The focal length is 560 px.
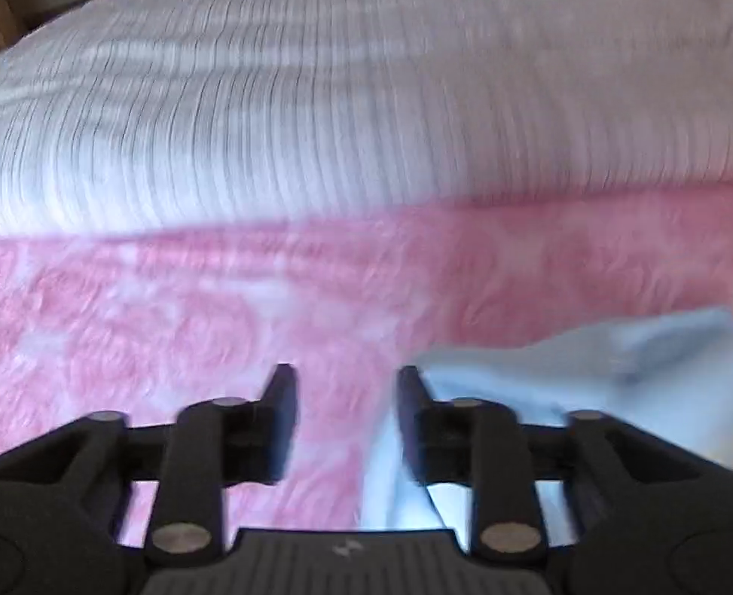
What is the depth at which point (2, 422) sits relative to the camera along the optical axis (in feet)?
1.643

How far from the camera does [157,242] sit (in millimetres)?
641

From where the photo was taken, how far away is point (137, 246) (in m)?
0.640

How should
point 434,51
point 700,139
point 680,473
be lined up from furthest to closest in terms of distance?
point 434,51, point 700,139, point 680,473

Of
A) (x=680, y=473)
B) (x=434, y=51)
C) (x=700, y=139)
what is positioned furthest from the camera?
(x=434, y=51)

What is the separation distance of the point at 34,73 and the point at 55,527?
84.5 centimetres

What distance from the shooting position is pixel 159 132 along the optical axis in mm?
597

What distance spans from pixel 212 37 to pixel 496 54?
391 millimetres

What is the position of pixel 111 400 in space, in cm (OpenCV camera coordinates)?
(-25.5, 10.8, 51.6)

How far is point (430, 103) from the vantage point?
0.573 metres

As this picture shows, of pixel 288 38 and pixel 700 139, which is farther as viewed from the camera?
pixel 288 38

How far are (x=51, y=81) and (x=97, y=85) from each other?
90 mm

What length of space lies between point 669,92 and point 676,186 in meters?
0.115

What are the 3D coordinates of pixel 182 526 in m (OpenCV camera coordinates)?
(-0.023, 0.030, 0.066)

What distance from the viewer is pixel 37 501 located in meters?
0.063

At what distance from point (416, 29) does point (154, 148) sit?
0.376m

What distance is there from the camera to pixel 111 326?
1.880 feet

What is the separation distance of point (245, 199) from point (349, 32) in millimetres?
288

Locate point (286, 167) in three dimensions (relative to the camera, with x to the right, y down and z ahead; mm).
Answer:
(-86, -140, 588)

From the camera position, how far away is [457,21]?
0.691 metres

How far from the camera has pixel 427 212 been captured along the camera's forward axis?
0.618 meters

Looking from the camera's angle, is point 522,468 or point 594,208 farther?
point 594,208

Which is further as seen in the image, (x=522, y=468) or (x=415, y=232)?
(x=415, y=232)
